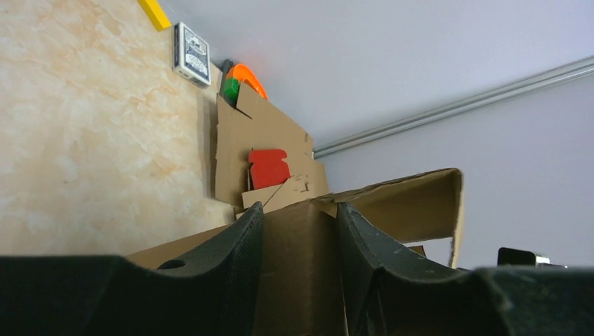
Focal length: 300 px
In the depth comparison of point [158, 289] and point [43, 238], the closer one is point [158, 289].
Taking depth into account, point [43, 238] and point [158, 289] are 29.9 cm apart.
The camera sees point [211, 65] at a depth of 56.5 cm.
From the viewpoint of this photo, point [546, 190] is 70.6 cm away.
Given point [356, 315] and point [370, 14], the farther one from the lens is point [370, 14].
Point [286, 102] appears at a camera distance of 76.5 cm.
